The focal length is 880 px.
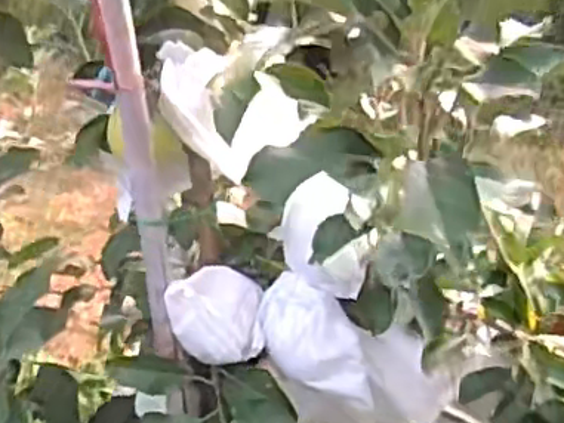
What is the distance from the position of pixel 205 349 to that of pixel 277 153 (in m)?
0.280

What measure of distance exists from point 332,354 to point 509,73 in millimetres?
372

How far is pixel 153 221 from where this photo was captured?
74.3 centimetres

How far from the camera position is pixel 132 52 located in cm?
66.4

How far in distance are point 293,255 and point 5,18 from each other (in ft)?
1.247

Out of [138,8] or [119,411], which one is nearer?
[138,8]

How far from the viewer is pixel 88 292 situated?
108.7cm

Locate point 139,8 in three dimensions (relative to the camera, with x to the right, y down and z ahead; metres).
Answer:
(-0.128, -0.184, 0.783)

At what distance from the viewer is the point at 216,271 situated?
0.794m

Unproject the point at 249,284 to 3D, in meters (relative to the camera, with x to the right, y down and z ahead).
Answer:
(-0.030, 0.066, 0.799)

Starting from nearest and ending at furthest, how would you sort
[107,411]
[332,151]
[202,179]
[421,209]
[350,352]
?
[421,209] < [332,151] < [350,352] < [202,179] < [107,411]

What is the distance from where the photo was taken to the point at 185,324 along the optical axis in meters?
0.783

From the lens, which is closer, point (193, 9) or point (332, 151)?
point (332, 151)

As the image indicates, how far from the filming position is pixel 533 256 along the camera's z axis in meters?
0.875

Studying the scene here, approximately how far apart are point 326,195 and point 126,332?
54.0 cm

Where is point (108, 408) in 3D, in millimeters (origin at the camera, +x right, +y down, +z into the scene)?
(-200, 228, 1015)

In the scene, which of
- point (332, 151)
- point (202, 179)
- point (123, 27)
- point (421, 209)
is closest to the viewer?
point (421, 209)

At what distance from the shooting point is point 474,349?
796mm

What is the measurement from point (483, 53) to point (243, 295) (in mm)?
367

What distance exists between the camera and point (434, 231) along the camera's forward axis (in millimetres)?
457

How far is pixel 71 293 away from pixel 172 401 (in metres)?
0.306

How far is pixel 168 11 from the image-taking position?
784mm

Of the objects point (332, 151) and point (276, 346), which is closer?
point (332, 151)
